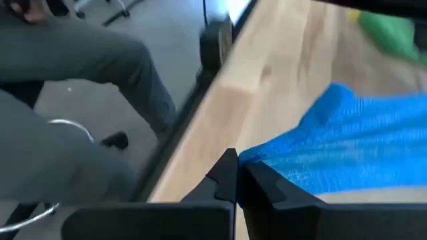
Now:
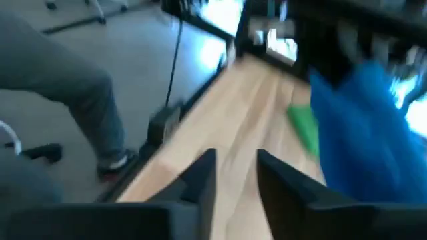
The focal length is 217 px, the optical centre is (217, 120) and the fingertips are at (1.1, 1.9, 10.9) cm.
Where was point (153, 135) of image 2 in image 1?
[208, 56]
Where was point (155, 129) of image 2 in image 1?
[209, 46]
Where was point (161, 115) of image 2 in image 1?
[211, 26]
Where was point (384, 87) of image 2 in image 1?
out of view
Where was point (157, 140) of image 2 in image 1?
[214, 62]
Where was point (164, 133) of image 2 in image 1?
[220, 53]
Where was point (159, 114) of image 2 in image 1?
[210, 27]
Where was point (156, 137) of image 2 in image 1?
[212, 58]
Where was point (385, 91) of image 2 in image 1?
out of view
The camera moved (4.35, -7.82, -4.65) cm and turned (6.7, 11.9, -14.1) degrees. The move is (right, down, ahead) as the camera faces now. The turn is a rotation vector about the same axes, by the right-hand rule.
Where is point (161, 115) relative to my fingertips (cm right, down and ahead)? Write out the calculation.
In image 1: (211, 26)
Lens distortion: small
Corrected for the turn = (211, 26) rotated by (-6.7, -11.9, 14.1) degrees = (186, 49)
Disparity in y = 49 − 115 = -66 px
Pixels from centre = 49 − 120 = -71 px
Depth = (focal length × move down − pixels from centre × move ahead) / disparity = (217 × (-7.82) − (-71) × (-4.65)) / (-66) = (-1696.94 − 330.15) / (-66) = -2027.09 / (-66) = 30.7 cm
Right of the camera ≈ -8.1 cm
Down from the camera ≈ -0.7 cm
Offset = (right, down, depth) − fingertips = (-8.1, -0.7, 30.7) − (1.1, 1.9, 10.9) = (-9.2, -2.6, 19.8) cm
If I closed now, would that point be between the fingertips? no
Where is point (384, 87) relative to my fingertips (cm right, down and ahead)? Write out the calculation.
In image 1: out of view, so can't triangulate
Depth by eye ≈ 13.9 cm
Right of the camera ≈ 10.9 cm
Down from the camera ≈ -2.2 cm
Offset = (right, down, depth) − fingertips = (10.9, -2.2, 13.9) − (1.1, 1.9, 10.9) = (9.8, -4.1, 3.0) cm
If I closed now, would that point be between the fingertips? no
